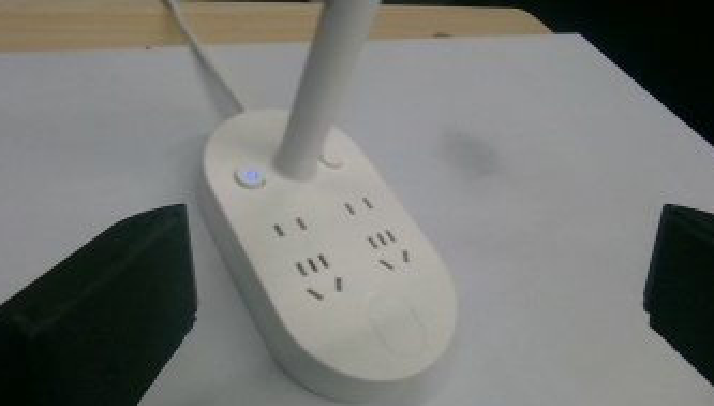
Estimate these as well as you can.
line length the surface at <414, 31> to the surface at <110, 59> (cm) = 34
line length the surface at <284, 46> to the surface at <256, 228> (cm) = 22
line length the surface at <447, 166> to the surface at <93, 13> (cm) = 31
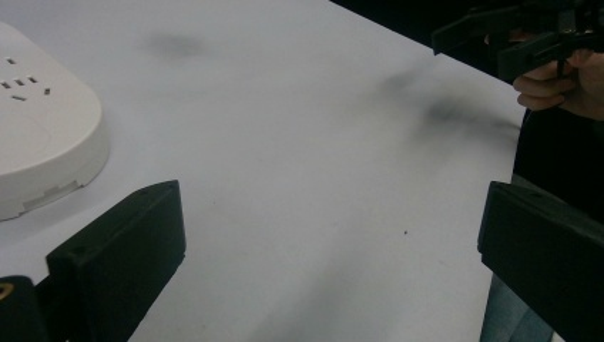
line length the surface at <254, 91> to the surface at <175, 79> (cm) = 7
line length the surface at <193, 304> to the surface at <318, 265> (cm) = 7
line length the surface at <254, 178> to the surface at <140, 175> (cm) = 7
